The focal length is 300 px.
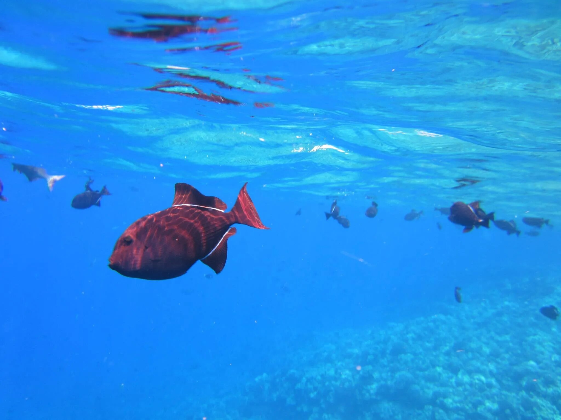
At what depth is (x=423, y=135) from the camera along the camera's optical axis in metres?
15.6

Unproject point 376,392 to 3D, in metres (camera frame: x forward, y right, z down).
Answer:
(17.30, 5.61, 10.67)

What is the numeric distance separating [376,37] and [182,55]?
5.94 meters

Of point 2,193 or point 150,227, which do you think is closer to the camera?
point 150,227

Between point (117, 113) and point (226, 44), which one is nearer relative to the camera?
point (226, 44)

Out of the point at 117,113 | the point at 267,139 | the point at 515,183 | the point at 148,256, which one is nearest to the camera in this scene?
the point at 148,256

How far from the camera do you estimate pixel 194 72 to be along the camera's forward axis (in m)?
10.6

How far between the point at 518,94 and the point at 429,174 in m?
12.2

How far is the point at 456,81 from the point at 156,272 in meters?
11.8

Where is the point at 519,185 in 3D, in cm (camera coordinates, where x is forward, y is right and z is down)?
(2327, 1876, -195)

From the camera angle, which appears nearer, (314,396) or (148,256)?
(148,256)

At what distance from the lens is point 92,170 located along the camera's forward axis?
105 feet

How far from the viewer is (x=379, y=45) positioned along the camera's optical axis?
867 cm

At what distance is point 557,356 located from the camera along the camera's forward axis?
17.9 meters

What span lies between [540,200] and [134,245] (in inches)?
1421

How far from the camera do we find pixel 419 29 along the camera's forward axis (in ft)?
25.9

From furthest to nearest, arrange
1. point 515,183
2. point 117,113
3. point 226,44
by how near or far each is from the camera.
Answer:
point 515,183 > point 117,113 > point 226,44

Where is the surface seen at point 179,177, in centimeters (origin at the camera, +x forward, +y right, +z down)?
(3297, -1124, -368)

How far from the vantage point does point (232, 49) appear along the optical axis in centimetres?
912

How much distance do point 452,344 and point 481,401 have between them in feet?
21.6

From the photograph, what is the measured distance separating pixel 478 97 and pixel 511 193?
64.5 ft

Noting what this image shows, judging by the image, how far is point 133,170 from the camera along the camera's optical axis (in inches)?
1230

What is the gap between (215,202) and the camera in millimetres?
3082
